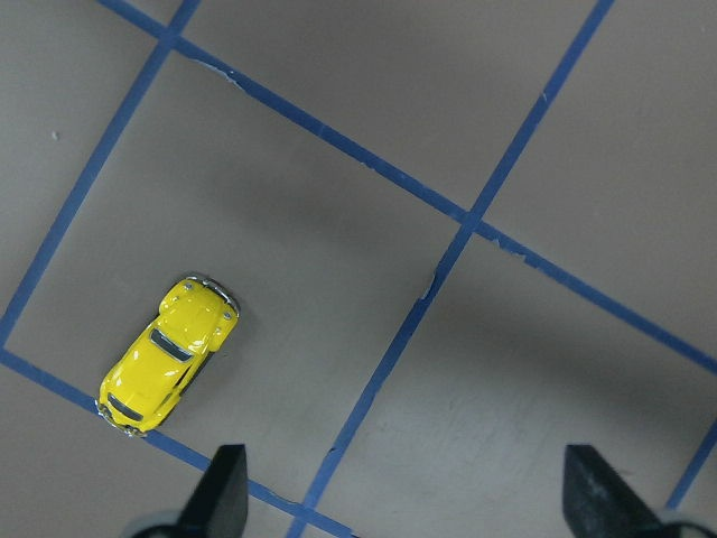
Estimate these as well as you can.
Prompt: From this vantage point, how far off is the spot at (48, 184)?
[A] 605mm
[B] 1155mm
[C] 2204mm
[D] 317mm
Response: [D] 317mm

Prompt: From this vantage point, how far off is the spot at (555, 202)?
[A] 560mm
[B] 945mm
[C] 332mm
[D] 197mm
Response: [C] 332mm

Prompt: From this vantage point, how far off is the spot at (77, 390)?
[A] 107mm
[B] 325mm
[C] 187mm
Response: [B] 325mm

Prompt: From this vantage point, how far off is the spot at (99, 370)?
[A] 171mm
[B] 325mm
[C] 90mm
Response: [B] 325mm

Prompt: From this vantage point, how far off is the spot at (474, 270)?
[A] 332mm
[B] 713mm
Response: [A] 332mm

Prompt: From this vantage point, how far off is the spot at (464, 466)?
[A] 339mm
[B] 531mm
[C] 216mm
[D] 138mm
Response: [A] 339mm

